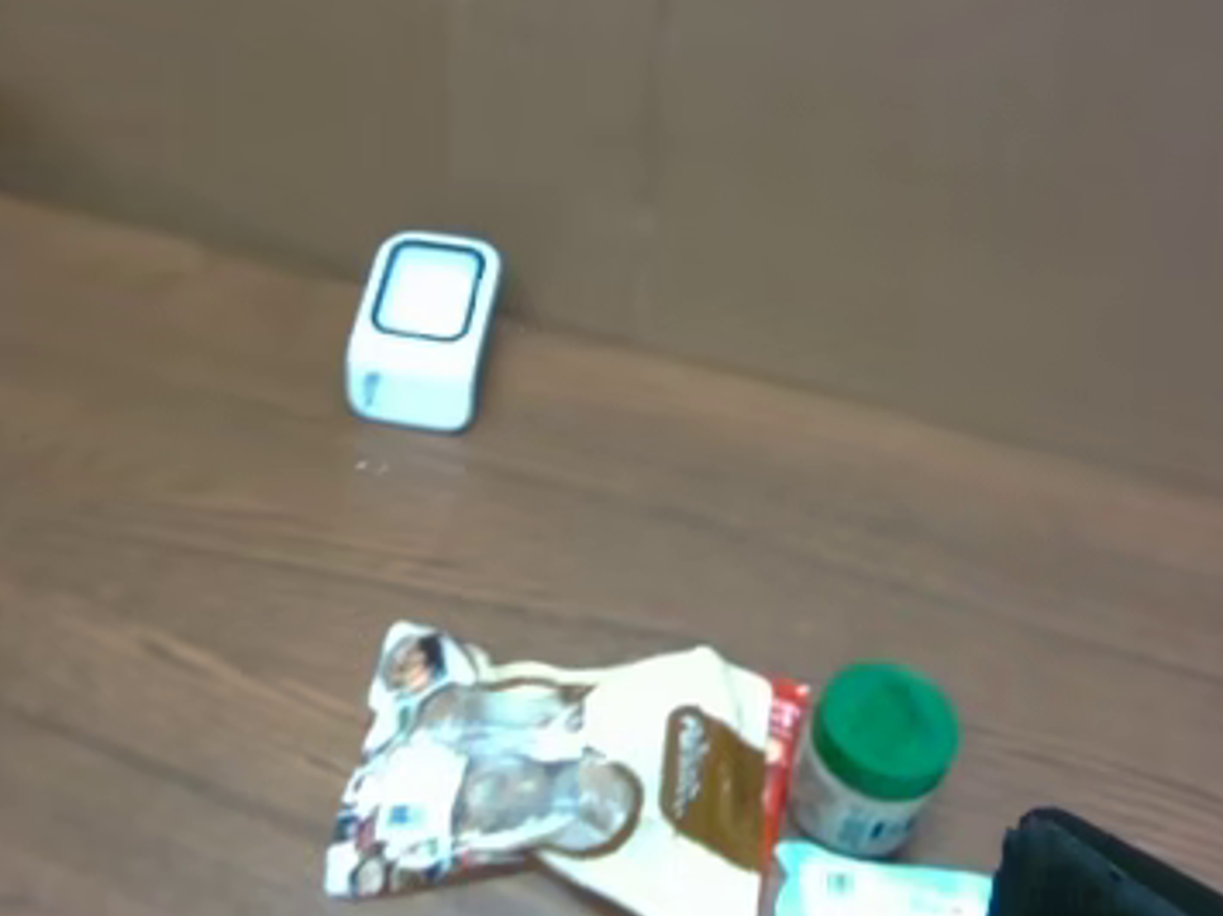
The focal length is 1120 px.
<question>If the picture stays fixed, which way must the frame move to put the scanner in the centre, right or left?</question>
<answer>left</answer>
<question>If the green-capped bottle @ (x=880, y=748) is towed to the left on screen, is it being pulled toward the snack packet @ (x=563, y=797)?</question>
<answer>yes</answer>
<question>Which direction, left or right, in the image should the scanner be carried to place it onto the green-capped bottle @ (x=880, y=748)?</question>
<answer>right</answer>
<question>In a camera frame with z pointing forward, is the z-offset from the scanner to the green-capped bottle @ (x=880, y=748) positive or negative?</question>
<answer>negative</answer>
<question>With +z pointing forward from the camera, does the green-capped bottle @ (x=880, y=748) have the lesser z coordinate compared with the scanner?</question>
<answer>yes</answer>
